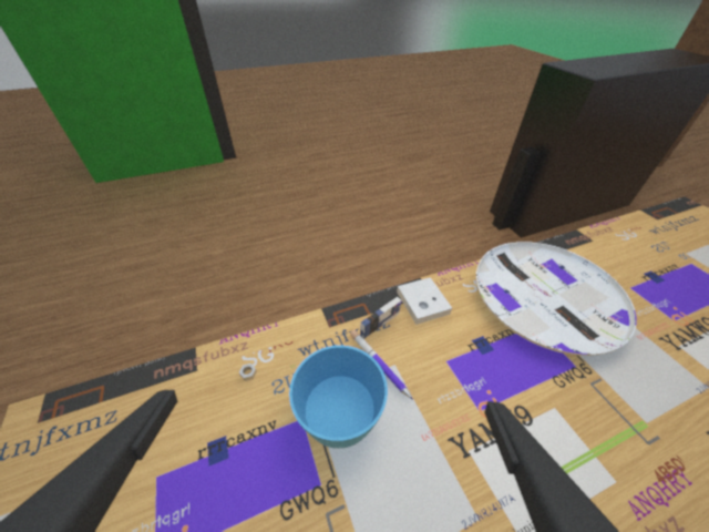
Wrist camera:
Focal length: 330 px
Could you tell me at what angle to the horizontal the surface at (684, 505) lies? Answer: 0°
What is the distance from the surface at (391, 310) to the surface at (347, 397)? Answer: 14.4 cm
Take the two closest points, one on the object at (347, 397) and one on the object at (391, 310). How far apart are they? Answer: 5.7 cm
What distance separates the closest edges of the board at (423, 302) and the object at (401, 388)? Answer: 8.6 cm
